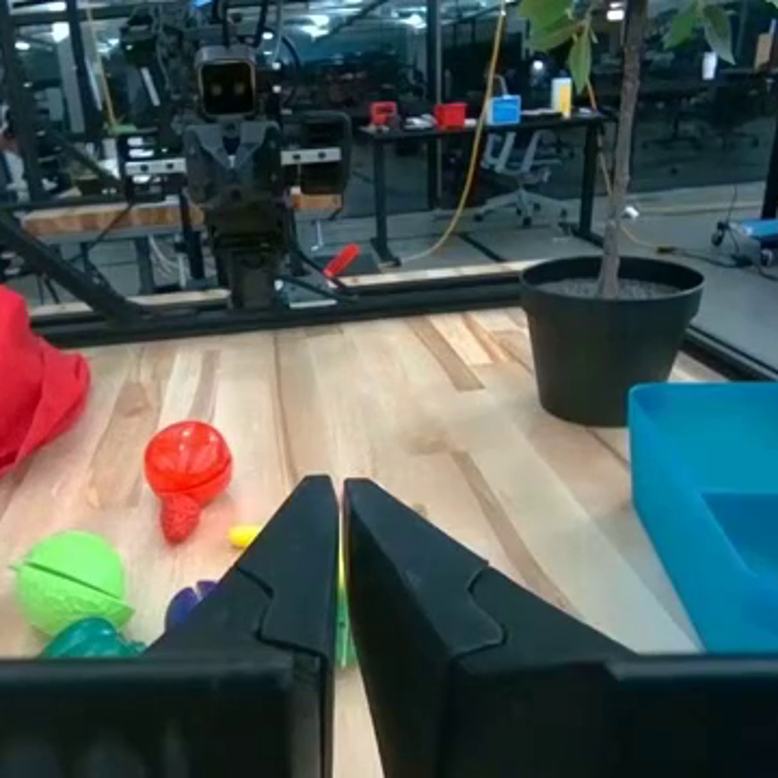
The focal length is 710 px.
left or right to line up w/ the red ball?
My answer: left.
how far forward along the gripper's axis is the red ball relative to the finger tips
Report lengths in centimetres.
28.7 cm more.
